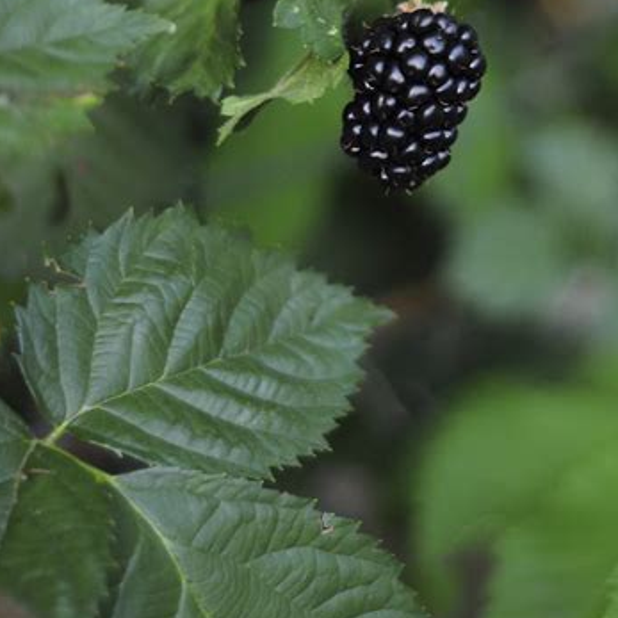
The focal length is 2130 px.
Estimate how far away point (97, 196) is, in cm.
38.3
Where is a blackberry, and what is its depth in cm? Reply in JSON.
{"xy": [410, 95], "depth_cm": 27.8}
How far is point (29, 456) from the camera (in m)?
0.283
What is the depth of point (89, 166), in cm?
38.4
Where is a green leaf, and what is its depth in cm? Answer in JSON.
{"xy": [191, 348], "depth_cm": 29.9}
